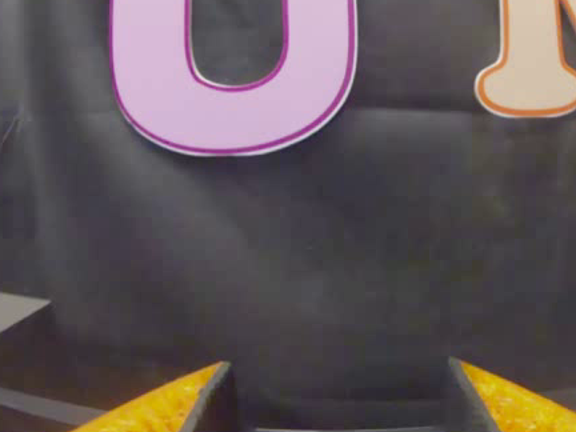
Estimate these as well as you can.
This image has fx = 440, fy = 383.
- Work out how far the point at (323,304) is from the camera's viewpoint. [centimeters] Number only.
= 45.3
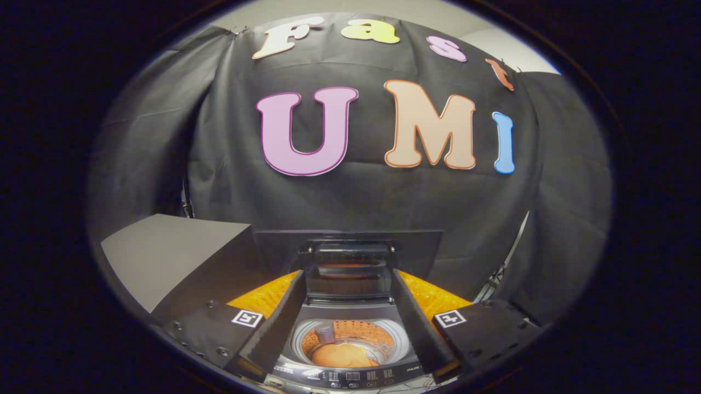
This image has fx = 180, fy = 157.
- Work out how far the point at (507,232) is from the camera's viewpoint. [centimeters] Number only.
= 57.6
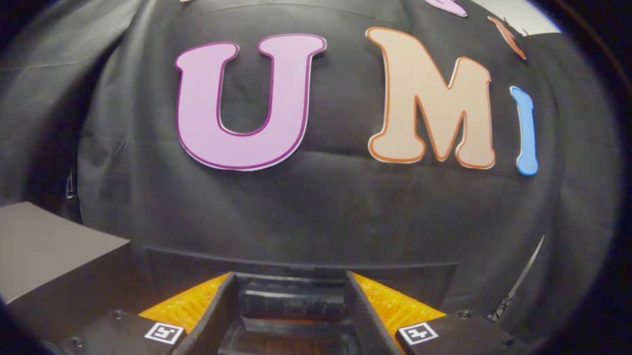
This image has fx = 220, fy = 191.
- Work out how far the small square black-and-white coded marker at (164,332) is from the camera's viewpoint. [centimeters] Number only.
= 4.9
